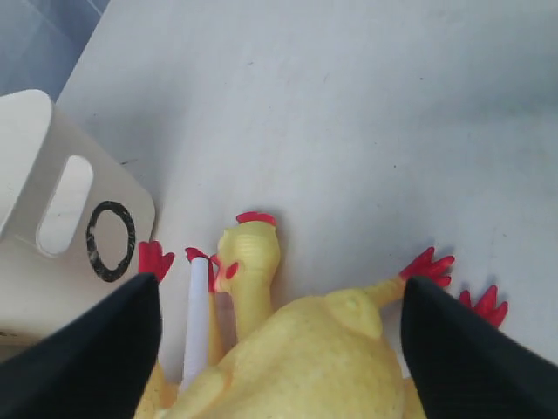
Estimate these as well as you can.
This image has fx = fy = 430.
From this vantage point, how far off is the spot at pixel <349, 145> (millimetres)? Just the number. 382
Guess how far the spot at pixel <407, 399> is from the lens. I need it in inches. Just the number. 8.2
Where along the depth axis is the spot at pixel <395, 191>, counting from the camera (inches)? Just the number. 13.4
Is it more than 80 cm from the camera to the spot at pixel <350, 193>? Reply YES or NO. NO.
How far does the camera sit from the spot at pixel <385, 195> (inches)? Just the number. 13.5
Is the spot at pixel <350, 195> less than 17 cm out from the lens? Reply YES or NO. NO.
